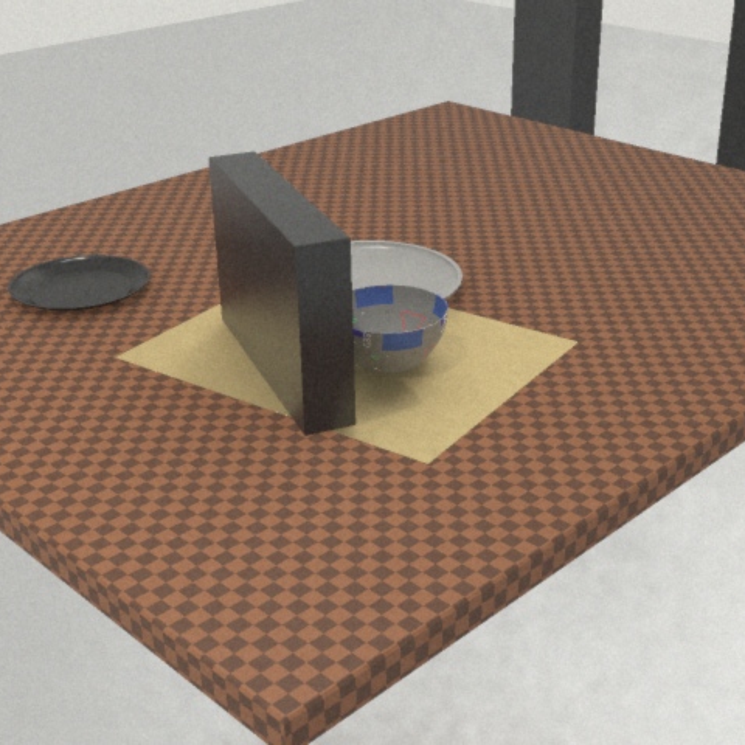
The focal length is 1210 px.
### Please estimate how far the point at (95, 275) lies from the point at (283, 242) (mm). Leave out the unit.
406

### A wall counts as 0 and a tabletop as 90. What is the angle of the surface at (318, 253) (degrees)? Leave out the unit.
0

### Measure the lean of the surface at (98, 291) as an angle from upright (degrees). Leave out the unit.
90

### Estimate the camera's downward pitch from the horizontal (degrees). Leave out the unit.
27

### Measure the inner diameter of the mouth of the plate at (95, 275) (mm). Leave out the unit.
132

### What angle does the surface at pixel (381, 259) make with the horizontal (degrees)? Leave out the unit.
2

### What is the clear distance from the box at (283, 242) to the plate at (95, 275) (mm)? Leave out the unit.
97

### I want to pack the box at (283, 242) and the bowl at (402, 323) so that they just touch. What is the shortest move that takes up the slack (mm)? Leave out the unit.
19

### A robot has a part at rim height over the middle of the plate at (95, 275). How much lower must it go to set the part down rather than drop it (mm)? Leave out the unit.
10

